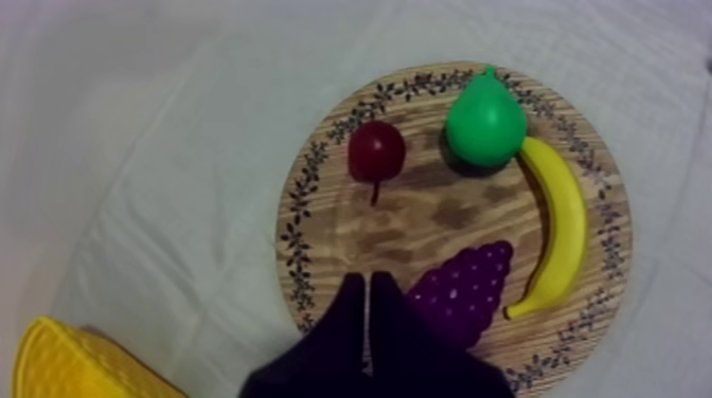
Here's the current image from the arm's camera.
depth from camera for point (x=629, y=367)
(Unit: centimetres) 28.7
Is point (x=238, y=194) nearer to the point the photo was taken from than point (x=638, y=147)? Reply YES or NO. NO
How far does point (x=607, y=235) lie from the point of view of this shot, in centimetres? 31.2
Range to point (x=603, y=379), in centimetres? 29.2
